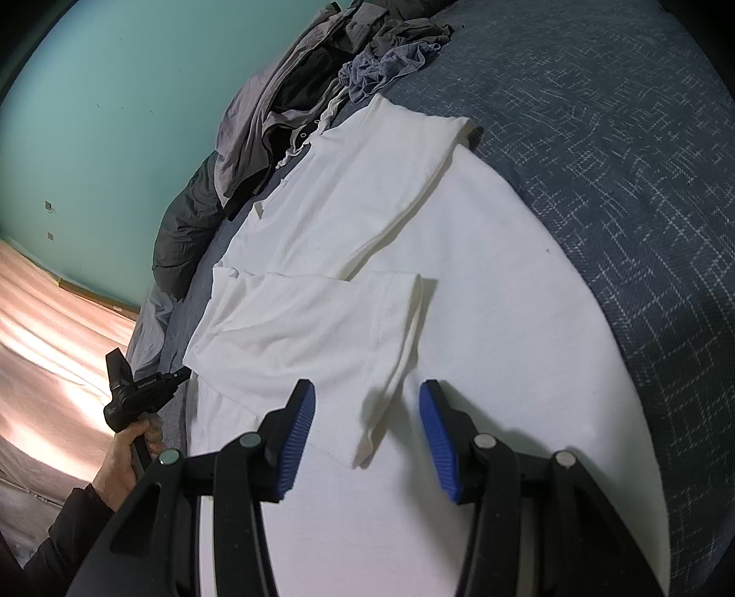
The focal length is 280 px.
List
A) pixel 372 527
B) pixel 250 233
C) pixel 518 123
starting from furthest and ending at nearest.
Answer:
pixel 250 233 > pixel 518 123 > pixel 372 527

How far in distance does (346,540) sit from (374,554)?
0.78 inches

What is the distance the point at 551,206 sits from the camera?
0.103m

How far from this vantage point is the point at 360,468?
12.6cm

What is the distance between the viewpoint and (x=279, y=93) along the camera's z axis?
1.416ft

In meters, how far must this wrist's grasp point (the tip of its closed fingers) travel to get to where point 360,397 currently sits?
0.012

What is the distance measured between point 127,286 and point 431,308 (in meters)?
2.142

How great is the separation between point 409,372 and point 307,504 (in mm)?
105

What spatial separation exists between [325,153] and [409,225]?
0.852ft

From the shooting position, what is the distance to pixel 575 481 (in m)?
0.049

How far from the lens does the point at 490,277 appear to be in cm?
11.3

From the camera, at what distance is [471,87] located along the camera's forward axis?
0.570 ft

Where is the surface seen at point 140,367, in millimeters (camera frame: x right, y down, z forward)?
(-980, 225, 911)

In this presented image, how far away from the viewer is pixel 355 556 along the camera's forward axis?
10.3cm

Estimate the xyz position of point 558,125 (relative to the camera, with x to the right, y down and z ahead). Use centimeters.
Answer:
(10.9, -10.8, 10.5)

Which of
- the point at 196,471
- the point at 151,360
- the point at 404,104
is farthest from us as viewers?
the point at 151,360

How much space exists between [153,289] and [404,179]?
59.16 inches

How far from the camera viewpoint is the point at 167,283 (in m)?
0.889

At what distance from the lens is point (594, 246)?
0.084m

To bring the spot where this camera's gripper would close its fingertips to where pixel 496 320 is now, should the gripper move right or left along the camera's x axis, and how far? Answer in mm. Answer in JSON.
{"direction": "right", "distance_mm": 51}

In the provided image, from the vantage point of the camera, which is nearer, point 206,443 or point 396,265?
point 396,265

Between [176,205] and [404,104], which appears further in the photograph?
[176,205]

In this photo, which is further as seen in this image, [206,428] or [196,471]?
[206,428]

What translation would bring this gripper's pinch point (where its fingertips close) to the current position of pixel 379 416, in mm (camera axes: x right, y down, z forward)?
(5, 12, 0)

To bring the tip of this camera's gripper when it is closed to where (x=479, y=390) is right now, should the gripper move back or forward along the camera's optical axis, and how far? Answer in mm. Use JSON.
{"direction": "back", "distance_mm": 29}

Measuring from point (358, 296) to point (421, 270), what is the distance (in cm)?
3.9

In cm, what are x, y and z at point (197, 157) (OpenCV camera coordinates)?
(-74.1, -69.0, 92.5)
